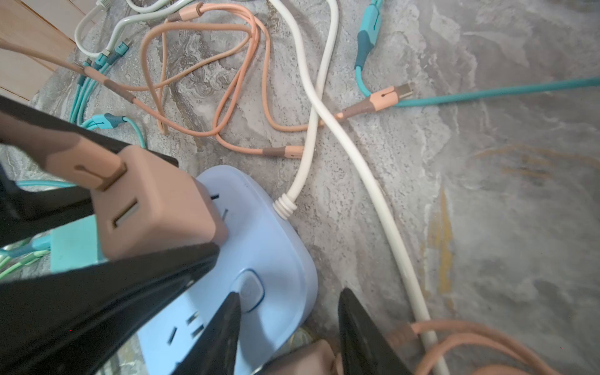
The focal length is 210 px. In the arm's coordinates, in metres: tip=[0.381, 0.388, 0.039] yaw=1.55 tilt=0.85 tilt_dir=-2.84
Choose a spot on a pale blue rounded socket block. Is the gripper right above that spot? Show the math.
Pale blue rounded socket block: at (263, 254)
Going straight down, the gripper lands at: (282, 302)
Gap right in the image ≈ -0.008 m
Gap up in the image ≈ 0.020 m
Image right, in the arm's axes = (cos(yaw), sin(yaw)) = (cos(1.55), sin(1.55)) = (0.021, 1.000)
Image up, in the arm's axes = (-sin(yaw), cos(yaw)) = (-1.000, 0.021)
Move = gap right * image right + gap up * image up = -0.008 * (0.021, 1.000) + 0.020 * (-1.000, 0.021) = (-0.020, -0.008) m
New position = tip + move = (0.381, 0.388) + (-0.020, -0.008) = (0.361, 0.380) m
Distance to move = sqrt((-0.020)^2 + (-0.008)^2) = 0.022 m
Lined up (within 0.02 m)? 0.022 >= 0.02, so no
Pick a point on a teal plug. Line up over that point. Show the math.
Teal plug: at (372, 20)
Going straight down, the gripper lands at: (282, 302)
Gap right in the image ≈ 0.058 m
Gap up in the image ≈ 0.154 m
Image right, in the arm's axes = (cos(yaw), sin(yaw)) = (cos(1.55), sin(1.55)) = (0.021, 1.000)
Image up, in the arm's axes = (-sin(yaw), cos(yaw)) = (-1.000, 0.021)
Move = gap right * image right + gap up * image up = 0.058 * (0.021, 1.000) + 0.154 * (-1.000, 0.021) = (-0.153, 0.061) m
New position = tip + move = (0.381, 0.388) + (-0.153, 0.061) = (0.228, 0.449) m
Distance to move = sqrt((-0.153)^2 + 0.061^2) = 0.165 m
Already lined up (within 0.02 m)? 0.165 >= 0.02, so no
